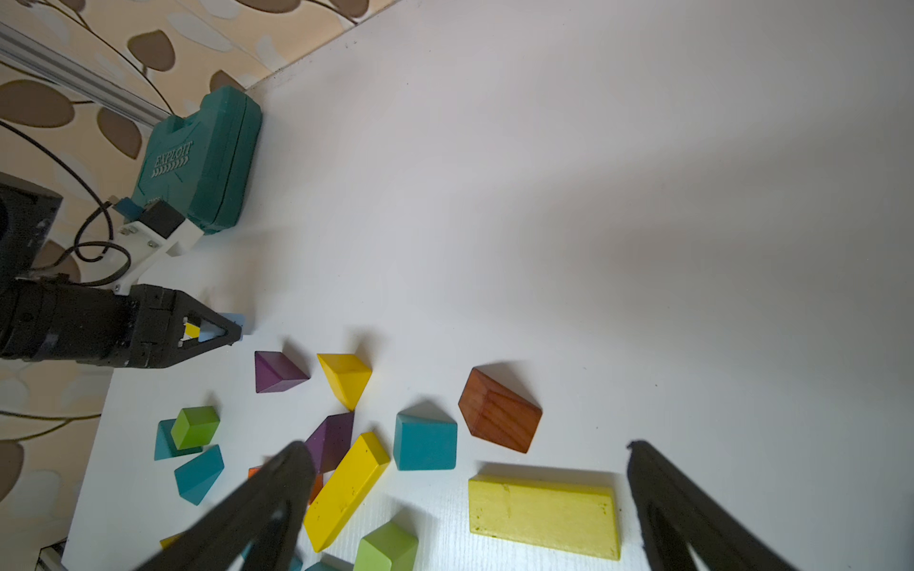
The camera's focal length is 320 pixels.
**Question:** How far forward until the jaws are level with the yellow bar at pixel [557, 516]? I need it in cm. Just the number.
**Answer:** 4.7

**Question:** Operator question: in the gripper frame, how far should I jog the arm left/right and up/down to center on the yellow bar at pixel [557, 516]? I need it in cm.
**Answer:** right: 5.4 and down: 11.0

